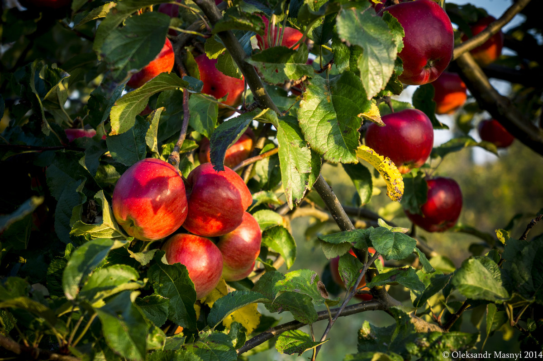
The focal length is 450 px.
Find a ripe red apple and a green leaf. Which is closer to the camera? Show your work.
Ripe red apple: pixel (150, 199), depth ≈ 39.6 cm
Green leaf: pixel (293, 161), depth ≈ 34.9 cm
Compare the depths: 34.9 < 39.6
Closer to the camera: green leaf
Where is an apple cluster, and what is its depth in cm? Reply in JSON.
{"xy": [196, 213], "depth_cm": 44.3}
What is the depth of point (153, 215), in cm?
39.8
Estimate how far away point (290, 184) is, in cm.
34.3
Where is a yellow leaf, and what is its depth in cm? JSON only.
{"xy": [384, 171], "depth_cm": 40.9}
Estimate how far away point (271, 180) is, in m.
0.605
